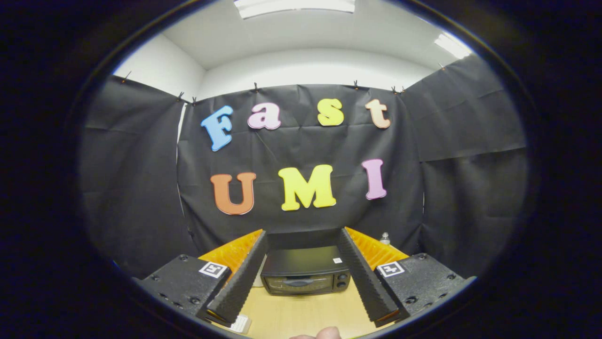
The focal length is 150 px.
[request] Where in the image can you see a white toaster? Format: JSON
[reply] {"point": null}
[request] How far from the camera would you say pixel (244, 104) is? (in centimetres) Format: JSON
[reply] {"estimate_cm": 101.1}
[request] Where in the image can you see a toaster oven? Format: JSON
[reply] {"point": [306, 270]}
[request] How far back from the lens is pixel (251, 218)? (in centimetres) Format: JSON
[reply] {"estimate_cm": 88.6}
